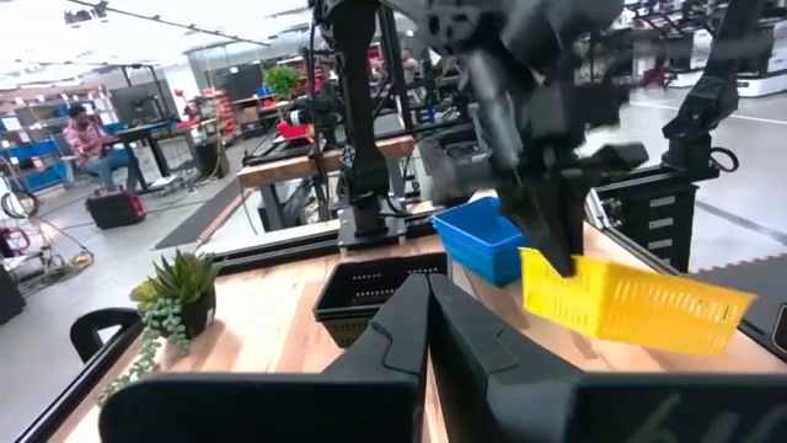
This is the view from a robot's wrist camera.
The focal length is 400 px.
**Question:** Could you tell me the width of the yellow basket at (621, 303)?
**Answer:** around 2.1 in

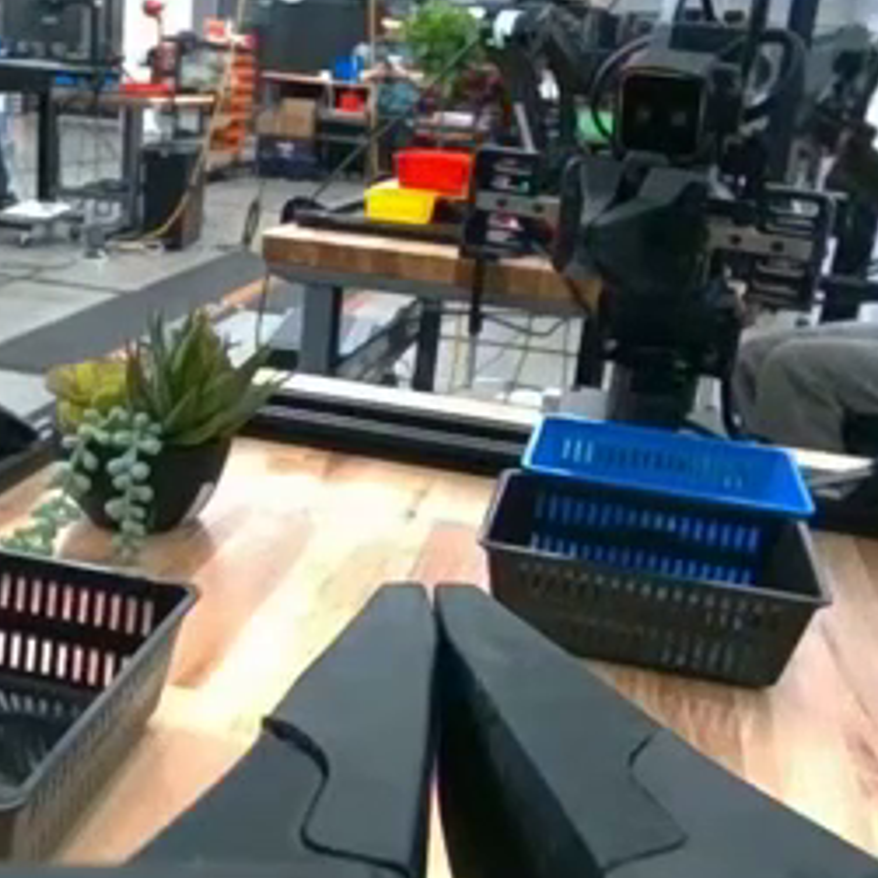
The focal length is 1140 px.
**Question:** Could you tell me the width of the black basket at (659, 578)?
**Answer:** around 5.6 in

